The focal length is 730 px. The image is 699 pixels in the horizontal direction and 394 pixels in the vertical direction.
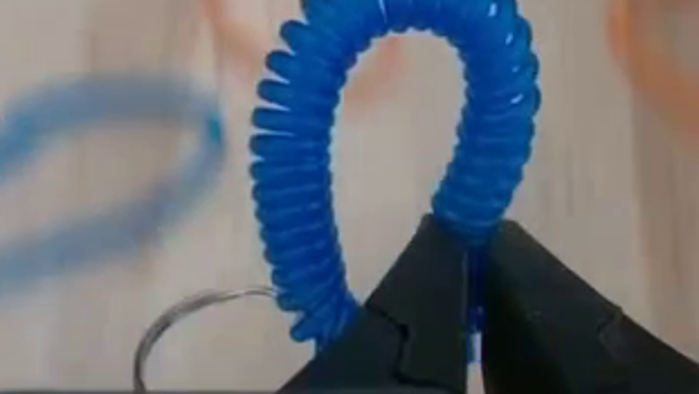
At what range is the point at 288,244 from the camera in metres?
0.10

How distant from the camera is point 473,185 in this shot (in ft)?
0.32

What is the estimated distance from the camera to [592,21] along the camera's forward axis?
18.1cm

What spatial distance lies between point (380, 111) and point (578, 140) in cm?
4.9

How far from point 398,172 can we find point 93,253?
68 millimetres

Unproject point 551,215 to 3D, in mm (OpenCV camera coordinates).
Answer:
(48, 4, 168)

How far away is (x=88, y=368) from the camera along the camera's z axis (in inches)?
6.09

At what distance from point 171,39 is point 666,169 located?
0.404ft

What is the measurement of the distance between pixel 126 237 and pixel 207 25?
0.171ft

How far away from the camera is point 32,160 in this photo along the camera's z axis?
0.16m

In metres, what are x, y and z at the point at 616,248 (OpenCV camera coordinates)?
(0.063, 0.012, 0.168)

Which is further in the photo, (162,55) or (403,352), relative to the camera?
(162,55)

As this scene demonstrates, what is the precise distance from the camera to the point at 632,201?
0.17 metres

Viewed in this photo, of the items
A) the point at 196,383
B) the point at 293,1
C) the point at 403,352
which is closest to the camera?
the point at 403,352

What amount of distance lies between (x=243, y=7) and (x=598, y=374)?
0.14m

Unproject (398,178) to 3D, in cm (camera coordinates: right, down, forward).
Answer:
(1.2, -0.4, 16.8)

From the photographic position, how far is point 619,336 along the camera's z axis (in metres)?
0.07

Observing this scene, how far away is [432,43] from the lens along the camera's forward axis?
17.6cm

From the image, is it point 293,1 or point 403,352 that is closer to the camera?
point 403,352

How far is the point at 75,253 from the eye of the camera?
0.522 ft

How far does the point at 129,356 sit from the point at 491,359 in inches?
3.63

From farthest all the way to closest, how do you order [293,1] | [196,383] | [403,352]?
[293,1] → [196,383] → [403,352]
